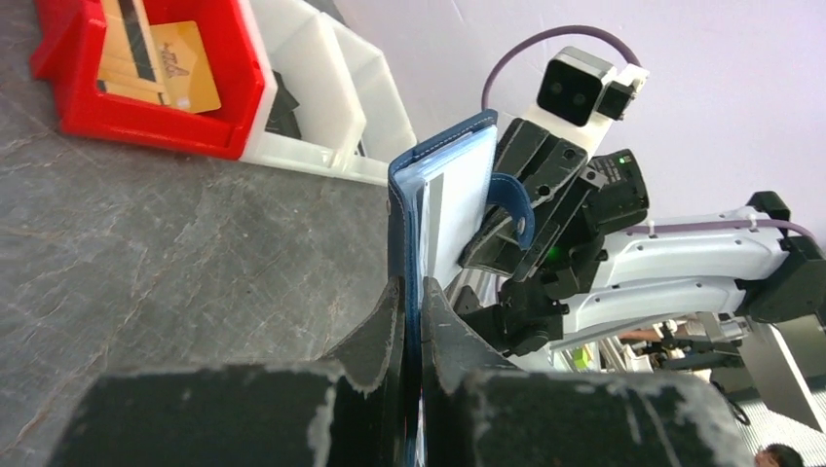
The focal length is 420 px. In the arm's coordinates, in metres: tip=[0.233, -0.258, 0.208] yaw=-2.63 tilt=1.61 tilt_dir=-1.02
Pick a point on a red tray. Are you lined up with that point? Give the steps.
Red tray: pixel (101, 116)
Going straight down, the gripper lands at: (148, 416)
Offset right in the image ~ -0.109 m
Offset up in the image ~ 0.139 m
Image right, in the arm's axes = (cos(yaw), sin(yaw)) = (cos(-2.63), sin(-2.63)) = (-0.872, -0.490)
Image up, in the arm's axes = (-sin(yaw), cos(yaw)) = (0.490, -0.872)
Move = offset right * image right + offset up * image up = -0.109 * (-0.872, -0.490) + 0.139 * (0.490, -0.872) = (0.163, -0.068) m
Target = tip + move = (0.233, -0.258) + (0.163, -0.068) = (0.396, -0.326) m
Length of the move = sqrt(0.163**2 + (-0.068)**2) = 0.177 m
Lined up (within 0.02 m)? 0.177 >= 0.02, so no
